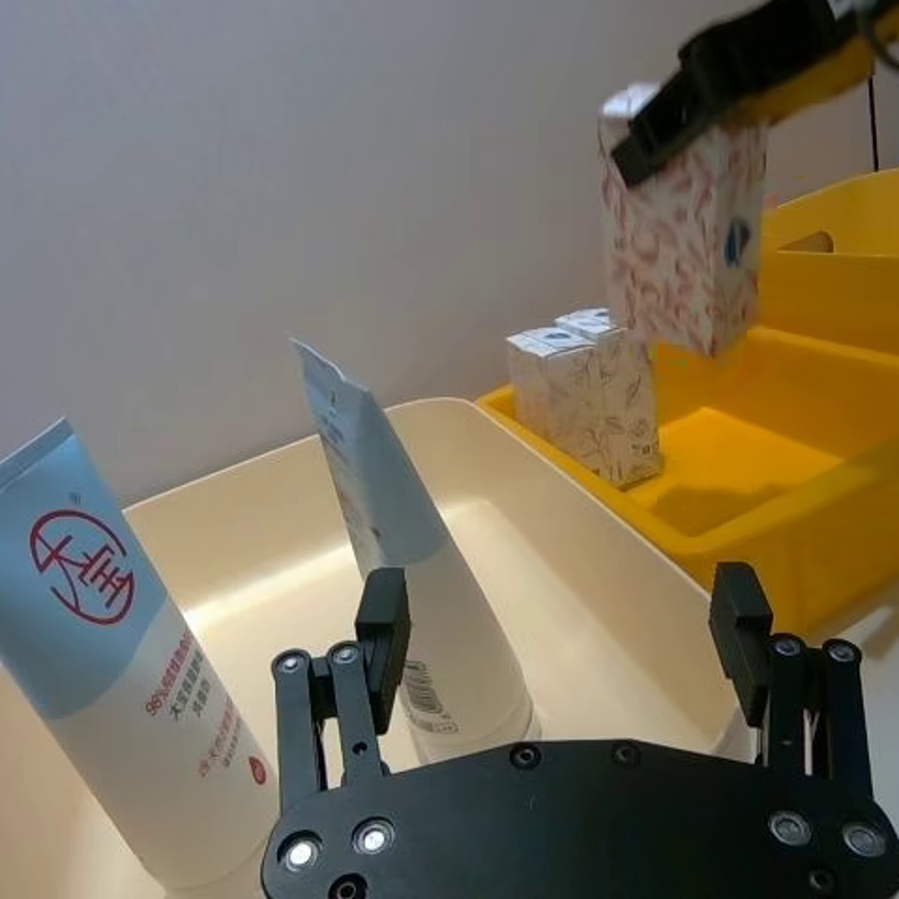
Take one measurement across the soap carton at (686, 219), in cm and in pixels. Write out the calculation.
Physical span ≈ 5.9 cm
Edges: (604, 215), (759, 224)
Span in pixels = √((759 - 604)² + (224 - 215)²) = 155 px
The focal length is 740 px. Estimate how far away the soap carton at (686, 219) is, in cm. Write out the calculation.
Depth = focal length · physical span / span in pixels = 740 · 5.9 / 155 = 28.2 cm
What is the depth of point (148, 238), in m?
0.401
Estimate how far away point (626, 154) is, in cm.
25.7
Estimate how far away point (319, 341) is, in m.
0.454
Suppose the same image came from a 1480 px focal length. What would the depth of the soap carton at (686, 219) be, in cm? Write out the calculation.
Depth = focal length · physical span / span in pixels = 1480 · 5.9 / 155 = 56.3 cm
